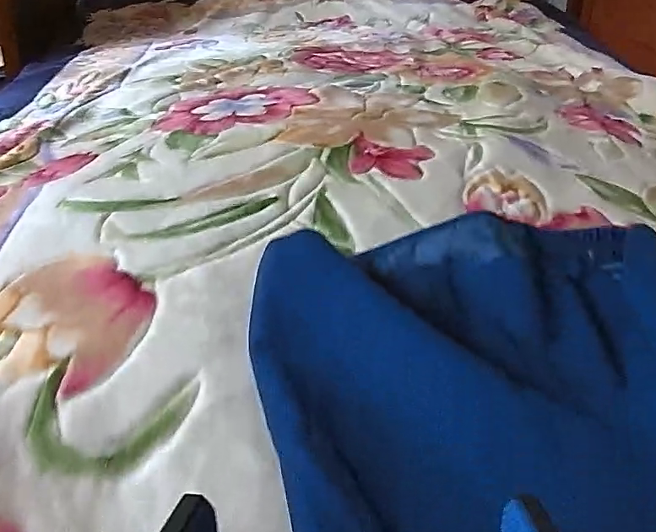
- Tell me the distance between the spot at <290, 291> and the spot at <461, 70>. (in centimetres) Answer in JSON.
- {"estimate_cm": 69.4}
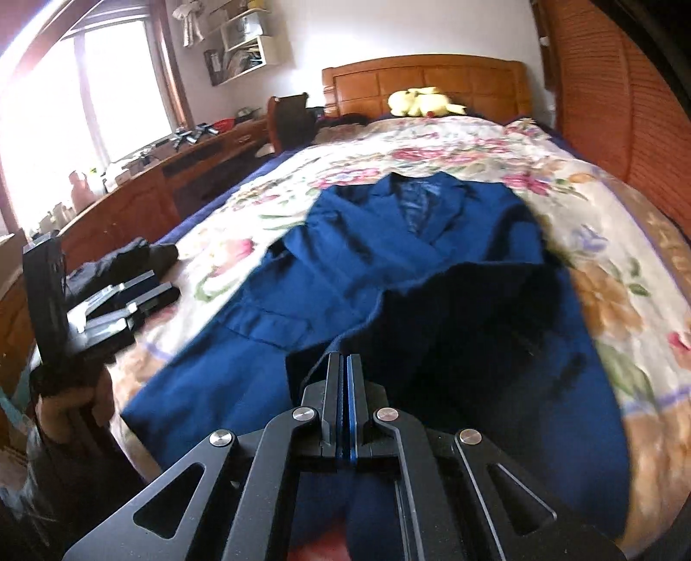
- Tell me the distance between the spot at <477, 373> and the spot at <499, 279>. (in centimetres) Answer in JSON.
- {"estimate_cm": 7.9}
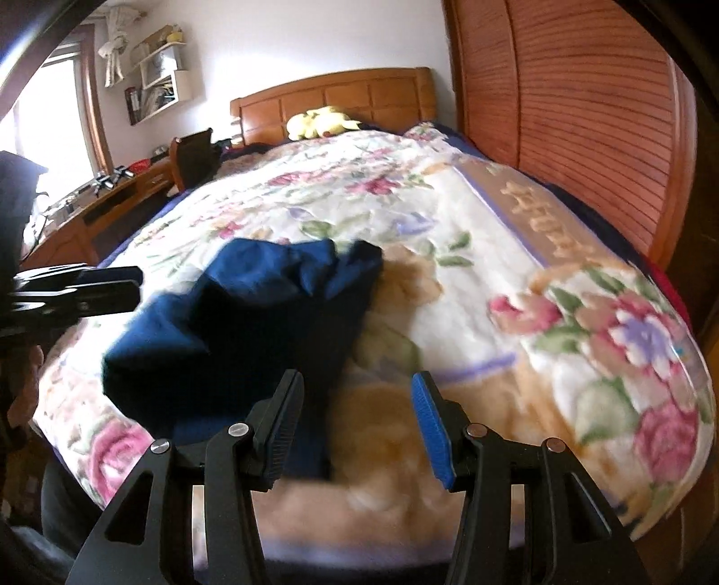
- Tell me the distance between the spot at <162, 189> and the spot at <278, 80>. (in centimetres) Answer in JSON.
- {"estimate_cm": 106.9}
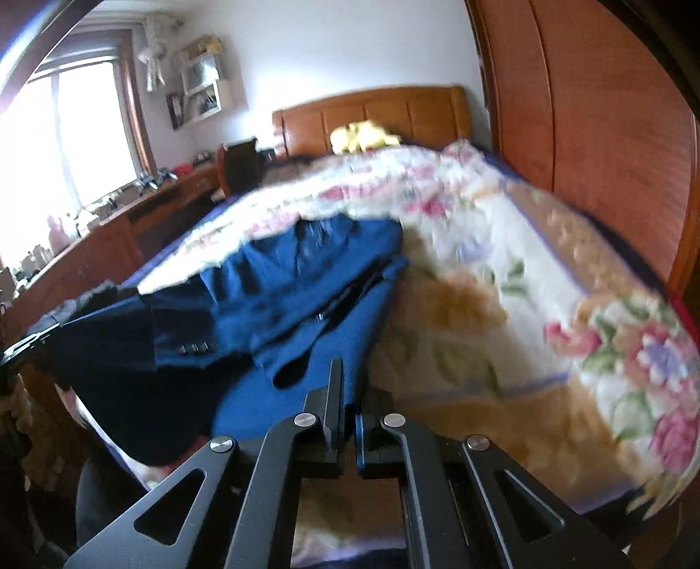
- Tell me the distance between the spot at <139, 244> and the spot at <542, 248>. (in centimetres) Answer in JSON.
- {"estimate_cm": 172.3}
